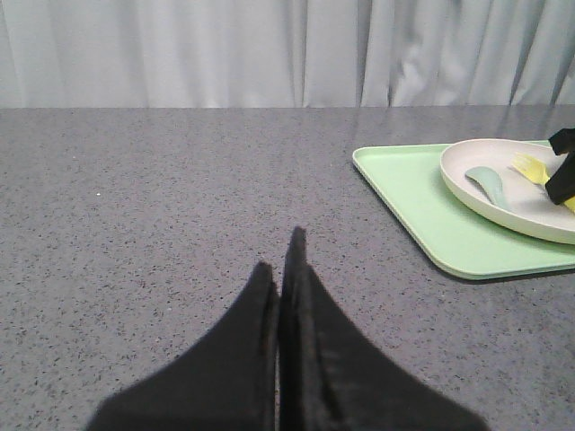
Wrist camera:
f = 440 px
measured depth of the spot at 203,195 (centimetres)	49.0
proximity winner the spot at 252,300 vs the spot at 15,153	spot at 252,300
camera range to the spot at 472,387 (centimetres)	29.5
